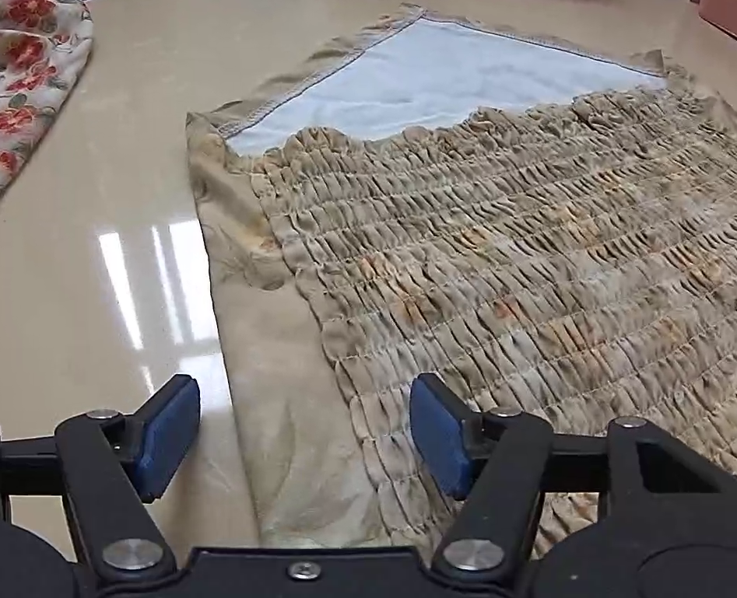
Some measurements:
Prompt: Point to the smocked tan garment, then give the depth in centimeters.
Response: (563,246), 22.4cm

Prompt: What depth does the camera see the tabletop located at (101,208) at in centimeters?
Response: 21.6

Prompt: please estimate depth for the spot at (522,69)
I need it in centimeters.
Response: 33.4

